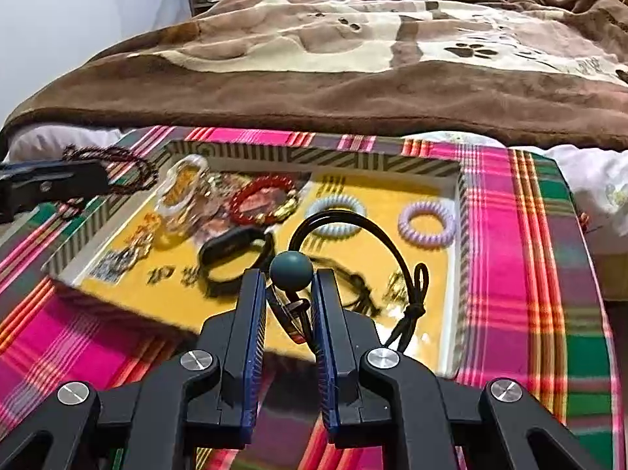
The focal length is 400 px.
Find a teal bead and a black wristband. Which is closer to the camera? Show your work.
Teal bead: at (292, 269), depth ≈ 11.7 cm
Black wristband: at (234, 243), depth ≈ 33.0 cm
Compare the depths: 11.7 < 33.0
Closer: teal bead
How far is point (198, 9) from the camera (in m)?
2.421
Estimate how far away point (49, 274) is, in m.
0.289
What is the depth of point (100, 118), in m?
0.682
